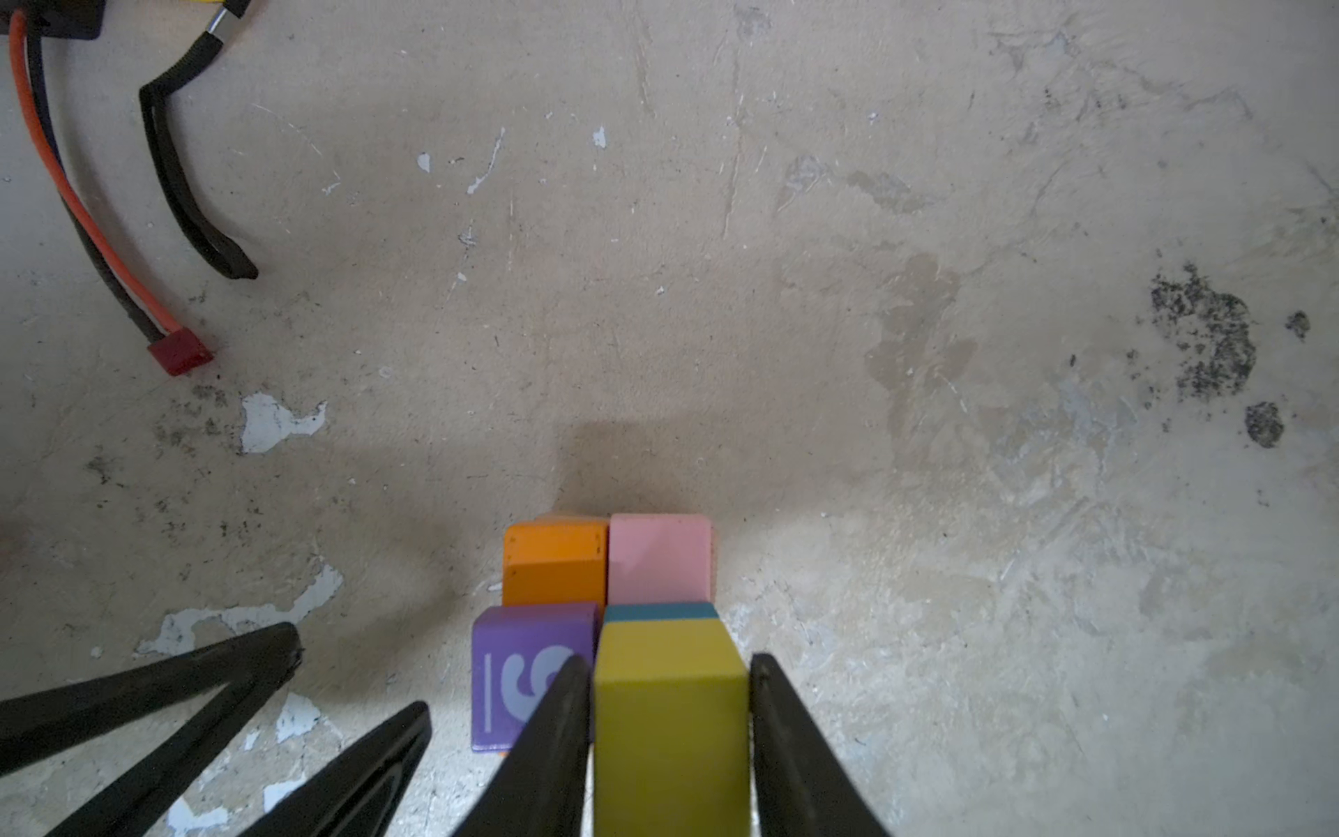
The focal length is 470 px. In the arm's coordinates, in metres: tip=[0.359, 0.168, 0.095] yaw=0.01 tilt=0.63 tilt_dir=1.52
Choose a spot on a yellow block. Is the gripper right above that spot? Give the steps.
Yellow block: pixel (671, 675)
Going straight down, the gripper lands at: (662, 685)
Gap right in the picture ≈ 0.002 m
Gap up in the picture ≈ 0.004 m
Picture right, in the arm's axes = (cos(yaw), sin(yaw)) = (cos(0.01), sin(0.01)) = (1.000, 0.010)
Picture up, in the arm's axes = (-sin(yaw), cos(yaw)) = (-0.010, 1.000)
Move = gap right × picture right + gap up × picture up = 0.002 × (1.000, 0.010) + 0.004 × (-0.010, 1.000) = (0.002, 0.004) m
Goal = tip + move = (0.359, 0.168) + (0.002, 0.004) = (0.361, 0.172) m
Distance to move = √(0.002² + 0.004²) = 0.004 m
Lined up (within 0.02 m)? 0.004 < 0.02, so yes
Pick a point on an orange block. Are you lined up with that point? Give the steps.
Orange block: pixel (555, 547)
Going straight down, the gripper lands at: (662, 685)
Gap right in the picture ≈ -0.028 m
Gap up in the picture ≈ 0.022 m
Picture right, in the arm's axes = (cos(yaw), sin(yaw)) = (cos(0.01), sin(0.01)) = (1.000, 0.010)
Picture up, in the arm's axes = (-sin(yaw), cos(yaw)) = (-0.010, 1.000)
Move = gap right × picture right + gap up × picture up = -0.028 × (1.000, 0.010) + 0.022 × (-0.010, 1.000) = (-0.028, 0.022) m
Goal = tip + move = (0.359, 0.168) + (-0.028, 0.022) = (0.331, 0.190) m
Distance to move = √((-0.028)² + 0.022²) = 0.036 m
Lined up (within 0.02 m)? 0.036 ≥ 0.02, so no
